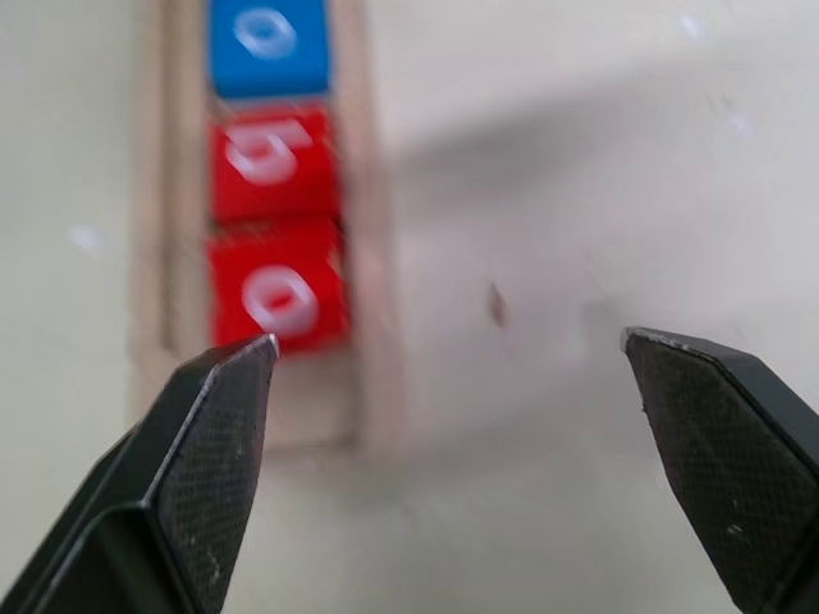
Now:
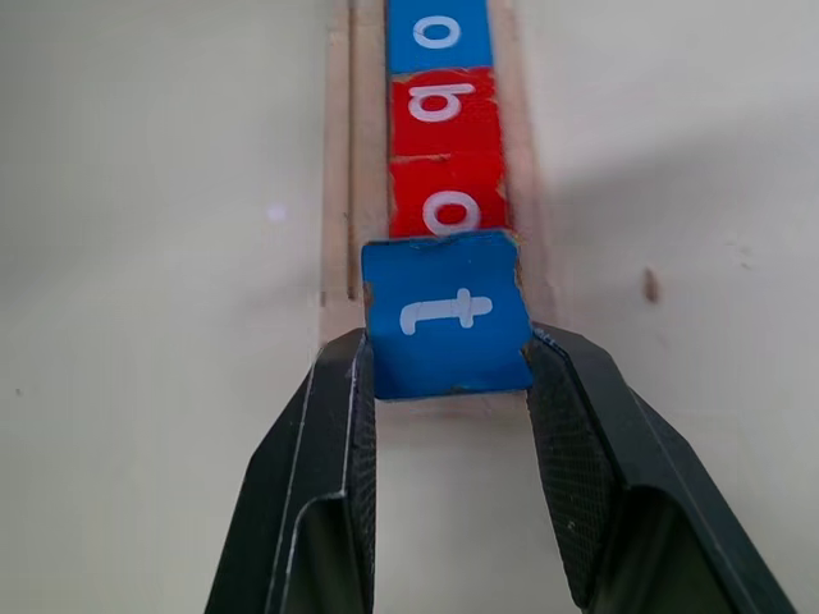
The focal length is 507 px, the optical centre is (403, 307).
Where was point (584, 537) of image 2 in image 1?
on the gripper
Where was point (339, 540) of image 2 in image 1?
on the gripper
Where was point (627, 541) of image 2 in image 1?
on the gripper
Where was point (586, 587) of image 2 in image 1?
on the gripper
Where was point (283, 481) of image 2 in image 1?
on the gripper
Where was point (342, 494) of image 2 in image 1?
on the gripper
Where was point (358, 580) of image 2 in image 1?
on the gripper
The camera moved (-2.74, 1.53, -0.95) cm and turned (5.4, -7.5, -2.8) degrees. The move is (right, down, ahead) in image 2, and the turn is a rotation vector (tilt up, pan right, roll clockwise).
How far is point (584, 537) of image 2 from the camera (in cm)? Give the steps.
Same point in image 1: it moves with the camera, so can't triangulate
Estimated depth: about 6.7 cm
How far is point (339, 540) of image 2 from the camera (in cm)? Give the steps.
Same point in image 1: it moves with the camera, so can't triangulate
Estimated depth: about 6.1 cm
